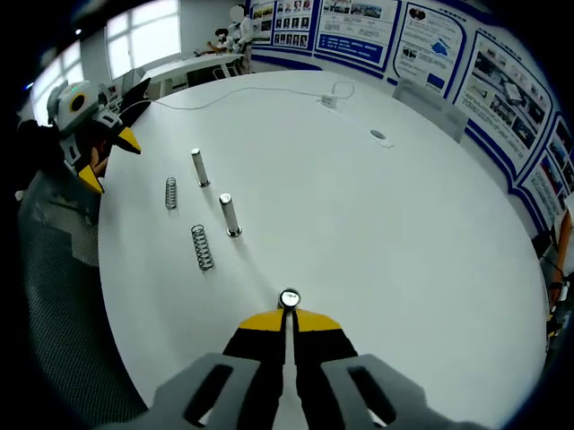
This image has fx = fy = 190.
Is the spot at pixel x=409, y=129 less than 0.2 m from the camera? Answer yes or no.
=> no
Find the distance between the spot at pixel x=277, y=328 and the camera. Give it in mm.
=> Roughly 86 mm from the viewpoint.
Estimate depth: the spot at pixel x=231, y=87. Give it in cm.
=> Looks like 53.0 cm.
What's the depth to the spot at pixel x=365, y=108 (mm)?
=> The depth is 498 mm.
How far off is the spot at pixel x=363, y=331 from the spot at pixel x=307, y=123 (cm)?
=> 39.7 cm or so.
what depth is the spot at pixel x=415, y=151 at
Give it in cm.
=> Looks like 38.1 cm.
